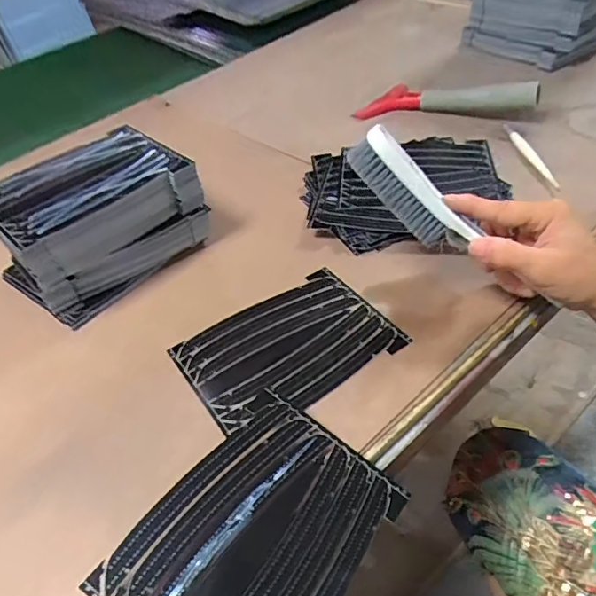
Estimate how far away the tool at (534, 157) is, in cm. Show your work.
Edge pixels: (505, 126), (559, 194)
Real size across the view ≈ 9.6 cm
Size in the image = √((559 - 505)² + (194 - 126)²) = 87 px
Focal length ≈ 510 px
Distance from the camera = focal length · real size / size in the image = 510 · 9.6 / 87 = 56.3 cm
